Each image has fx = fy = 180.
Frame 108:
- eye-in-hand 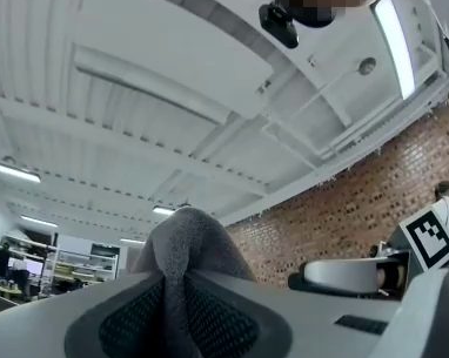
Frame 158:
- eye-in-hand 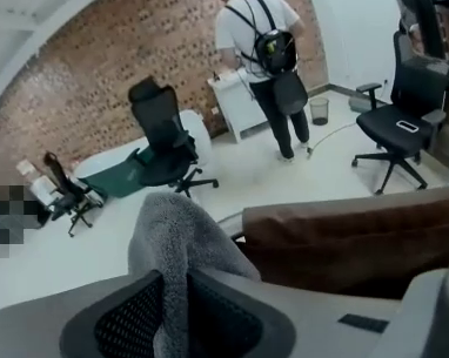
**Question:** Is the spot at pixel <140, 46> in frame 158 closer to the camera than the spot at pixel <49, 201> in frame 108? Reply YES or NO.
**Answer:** YES

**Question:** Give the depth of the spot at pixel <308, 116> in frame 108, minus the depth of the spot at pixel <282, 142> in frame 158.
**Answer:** 0.50 m

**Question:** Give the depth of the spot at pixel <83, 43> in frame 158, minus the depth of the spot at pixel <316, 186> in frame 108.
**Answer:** -1.51 m

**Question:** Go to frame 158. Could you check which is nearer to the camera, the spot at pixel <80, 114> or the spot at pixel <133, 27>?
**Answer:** The spot at pixel <133, 27>

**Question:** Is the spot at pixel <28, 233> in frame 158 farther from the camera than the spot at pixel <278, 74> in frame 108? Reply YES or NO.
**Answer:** YES

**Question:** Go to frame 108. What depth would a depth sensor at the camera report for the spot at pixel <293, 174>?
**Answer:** 3.47 m

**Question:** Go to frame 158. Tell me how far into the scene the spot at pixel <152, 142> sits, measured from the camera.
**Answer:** 1.68 m

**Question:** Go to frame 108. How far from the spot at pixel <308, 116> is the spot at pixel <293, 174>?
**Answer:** 1.41 m

